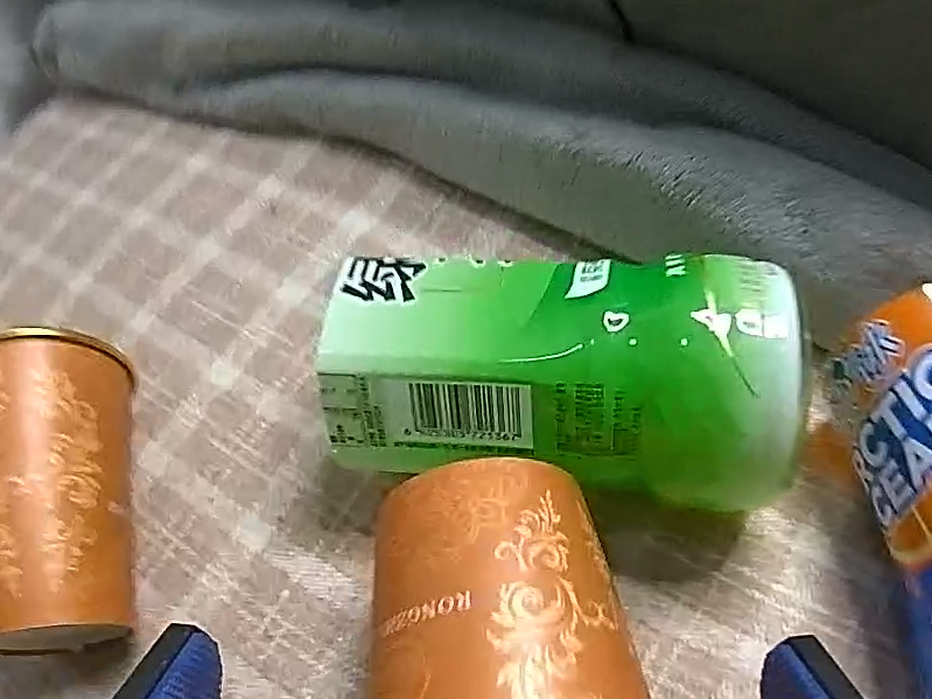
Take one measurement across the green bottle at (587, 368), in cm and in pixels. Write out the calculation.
Real size ≈ 12.1 cm
Opposite edges: (317, 339), (811, 393)
Size in pixels = √((811 - 317)² + (393 - 339)²) = 497 px
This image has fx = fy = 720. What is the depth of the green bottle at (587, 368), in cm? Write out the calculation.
Depth = focal length · real size / size in pixels = 720 · 12.1 / 497 = 17.5 cm
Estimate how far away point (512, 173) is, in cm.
24.0
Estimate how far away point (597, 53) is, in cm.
22.4
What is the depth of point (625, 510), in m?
0.209
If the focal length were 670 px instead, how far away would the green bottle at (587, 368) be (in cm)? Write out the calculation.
Depth = focal length · real size / size in pixels = 670 · 12.1 / 497 = 16.3 cm
